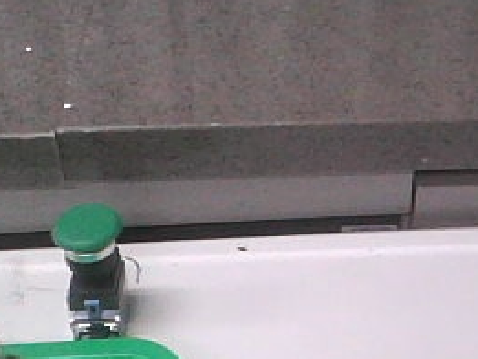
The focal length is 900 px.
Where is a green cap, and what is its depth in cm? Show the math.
Location: (88, 228)
Opposite edges: (54, 228), (119, 228)
Apparent span = 119 − 54 = 65 px
Physical span ≈ 3.7 cm
Depth = focal length × physical span ÷ apparent span = 900 × 3.7 ÷ 65 = 51.2 cm
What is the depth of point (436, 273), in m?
0.58
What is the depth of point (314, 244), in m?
0.61
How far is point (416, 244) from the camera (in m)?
0.61
